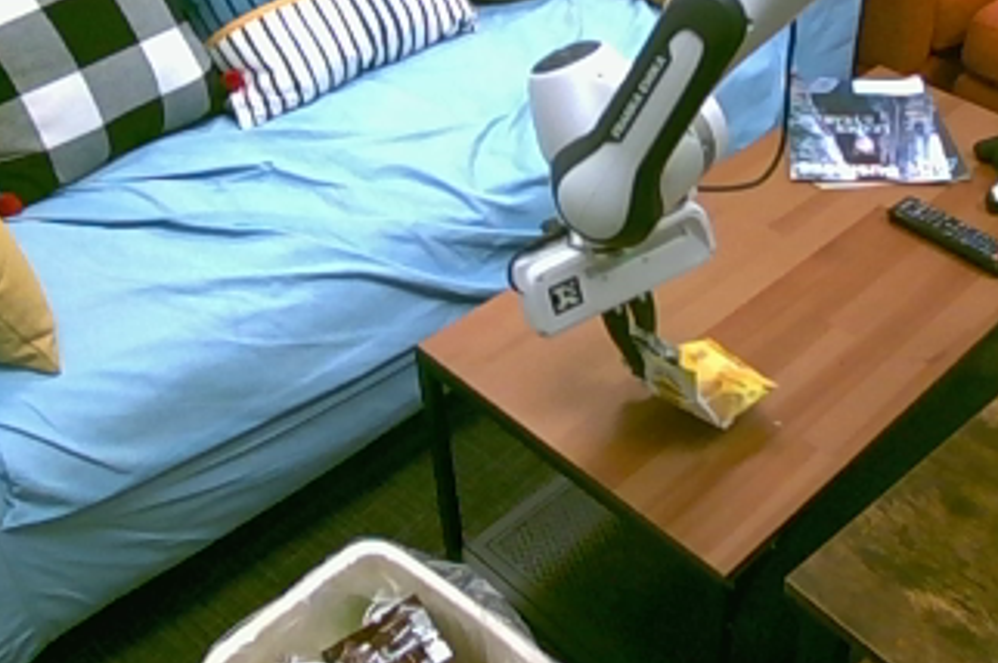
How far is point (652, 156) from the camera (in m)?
0.950
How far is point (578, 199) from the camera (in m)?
0.987
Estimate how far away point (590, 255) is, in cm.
114.6
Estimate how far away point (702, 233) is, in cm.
120.0
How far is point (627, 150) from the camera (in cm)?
95.6
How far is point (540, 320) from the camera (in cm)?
114.2
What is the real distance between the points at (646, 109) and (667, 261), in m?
0.287
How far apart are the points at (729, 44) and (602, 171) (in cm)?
15.2
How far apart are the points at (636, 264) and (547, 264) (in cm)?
9.4
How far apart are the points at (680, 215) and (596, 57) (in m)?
0.188
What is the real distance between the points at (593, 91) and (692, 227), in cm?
19.8
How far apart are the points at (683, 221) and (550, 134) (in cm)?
17.6
